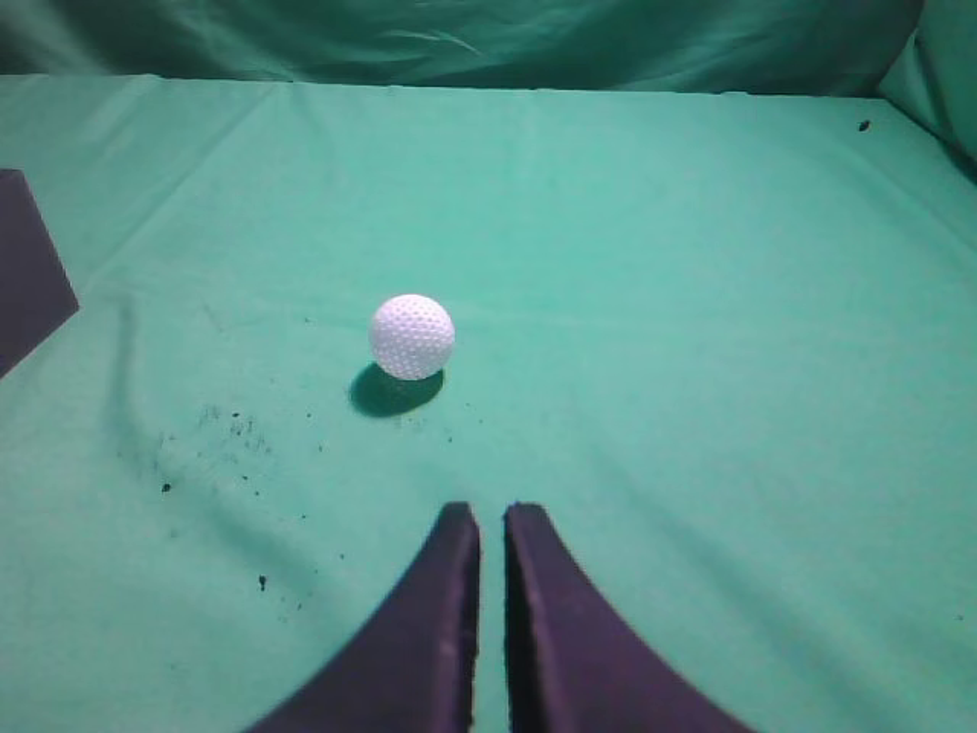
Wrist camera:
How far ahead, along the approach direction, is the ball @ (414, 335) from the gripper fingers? Roughly 20.0 centimetres
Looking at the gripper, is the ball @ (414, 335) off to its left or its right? Left
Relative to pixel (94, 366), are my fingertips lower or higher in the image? Lower
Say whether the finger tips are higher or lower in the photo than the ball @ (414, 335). Lower
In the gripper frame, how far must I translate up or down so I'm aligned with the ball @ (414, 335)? 6.1 centimetres down
